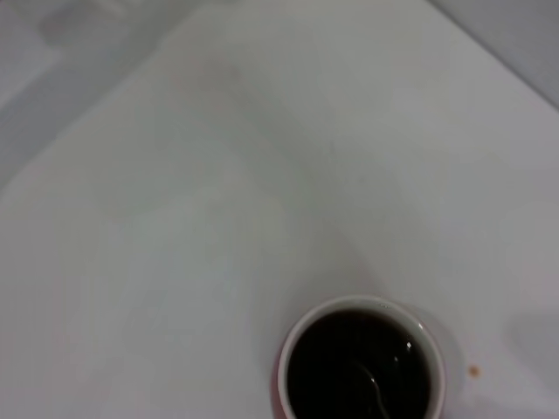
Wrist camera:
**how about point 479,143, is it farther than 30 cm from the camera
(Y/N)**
Y

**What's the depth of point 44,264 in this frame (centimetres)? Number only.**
36.8

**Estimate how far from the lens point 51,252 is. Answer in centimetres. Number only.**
37.1

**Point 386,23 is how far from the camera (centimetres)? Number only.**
44.1

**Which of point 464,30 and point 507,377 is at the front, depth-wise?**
point 507,377

